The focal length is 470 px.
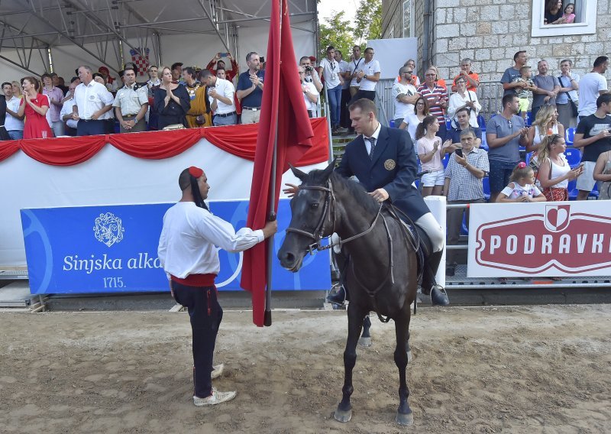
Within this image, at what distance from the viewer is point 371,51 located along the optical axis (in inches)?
497

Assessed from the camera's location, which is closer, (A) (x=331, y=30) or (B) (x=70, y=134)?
(B) (x=70, y=134)

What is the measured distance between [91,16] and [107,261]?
35.4ft

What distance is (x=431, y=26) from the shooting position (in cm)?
1427

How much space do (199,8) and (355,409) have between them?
1421cm

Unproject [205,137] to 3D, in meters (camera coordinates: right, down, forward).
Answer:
(-1.84, -1.46, 8.55)

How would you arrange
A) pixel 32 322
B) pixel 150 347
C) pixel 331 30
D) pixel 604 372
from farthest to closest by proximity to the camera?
pixel 331 30 > pixel 32 322 > pixel 150 347 > pixel 604 372

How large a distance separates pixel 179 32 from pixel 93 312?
12.3m

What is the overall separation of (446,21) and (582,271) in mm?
9295

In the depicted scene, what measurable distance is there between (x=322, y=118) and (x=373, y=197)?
4447mm

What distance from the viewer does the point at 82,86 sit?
392 inches

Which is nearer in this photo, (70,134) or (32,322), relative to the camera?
(32,322)

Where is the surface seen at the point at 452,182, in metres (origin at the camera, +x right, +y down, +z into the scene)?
(2.50, -0.59, 7.97)

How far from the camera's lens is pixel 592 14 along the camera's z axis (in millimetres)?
13289

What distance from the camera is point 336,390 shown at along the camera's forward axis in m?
4.66

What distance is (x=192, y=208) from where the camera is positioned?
3969 millimetres

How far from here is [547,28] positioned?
43.8 ft

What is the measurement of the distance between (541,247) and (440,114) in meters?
4.32

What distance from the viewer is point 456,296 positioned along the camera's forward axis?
747 cm

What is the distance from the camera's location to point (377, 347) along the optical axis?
5.62 meters

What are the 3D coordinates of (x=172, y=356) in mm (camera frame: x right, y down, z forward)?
(-1584, 1666, 5590)

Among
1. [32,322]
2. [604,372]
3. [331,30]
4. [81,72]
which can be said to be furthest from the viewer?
[331,30]

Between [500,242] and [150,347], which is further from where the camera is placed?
[500,242]
